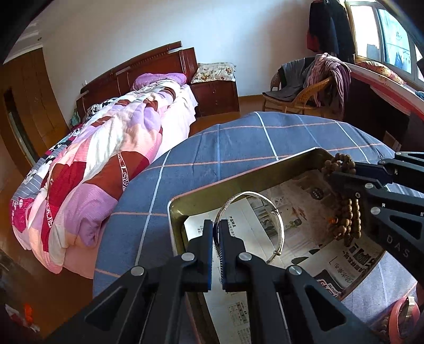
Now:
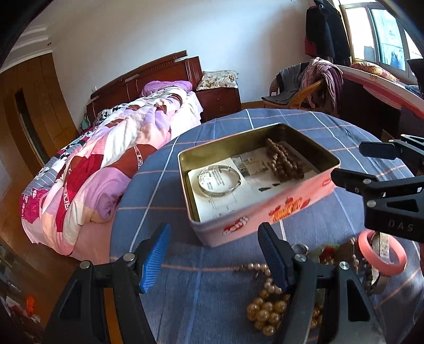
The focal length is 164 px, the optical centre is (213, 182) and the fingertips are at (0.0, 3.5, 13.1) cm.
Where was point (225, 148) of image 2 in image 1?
[238, 184]
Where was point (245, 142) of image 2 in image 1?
[267, 175]
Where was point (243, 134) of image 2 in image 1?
[267, 167]
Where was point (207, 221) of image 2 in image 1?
out of view
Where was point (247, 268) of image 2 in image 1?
out of view
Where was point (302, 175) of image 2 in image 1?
[352, 237]
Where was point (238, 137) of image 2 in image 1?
[260, 170]
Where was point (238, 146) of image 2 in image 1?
[257, 181]
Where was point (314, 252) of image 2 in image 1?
out of view
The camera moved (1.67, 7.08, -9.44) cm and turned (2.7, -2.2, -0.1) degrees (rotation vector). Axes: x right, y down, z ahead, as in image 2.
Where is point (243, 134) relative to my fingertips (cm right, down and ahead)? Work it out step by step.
Match in image 1: (267, 167)
Lens distortion: small
Corrected for the turn = (267, 167) rotated by (-2.7, 2.2, 0.1) degrees = (274, 175)
Parallax in y = 175 - 134 = 41 px
Pixels from centre = 175 - 182 = -7 px
Depth = (focal length * move down - pixels from centre * move ahead) / parallax = (164 * 7.08 - (-7) * (-9.44)) / 41 = (1161.12 - 66.08) / 41 = 1095.04 / 41 = 26.7 cm
Right of the camera ≈ 5.1 cm
Down from the camera ≈ -8.1 cm
Offset = (right, down, depth) - fingertips = (5.1, -8.1, 26.7) - (0.0, 3.5, 13.1) = (5.1, -11.6, 13.6) cm
Between the fingers? no
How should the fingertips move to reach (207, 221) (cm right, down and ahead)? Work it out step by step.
Match in image 1: out of view, so can't triangulate
Estimated depth ≈ 14.2 cm
Right of the camera = (x - centre x) * depth / focal length = (207 - 213) * 14.2 / 164 = -0.5 cm
Down from the camera = (y - centre y) * depth / focal length = (221 - 182) * 14.2 / 164 = 3.4 cm
Offset = (right, down, depth) - fingertips = (-0.5, 3.4, 14.2) - (0.0, 3.5, 13.1) = (-0.5, -0.1, 1.1) cm
Between the fingers? maybe
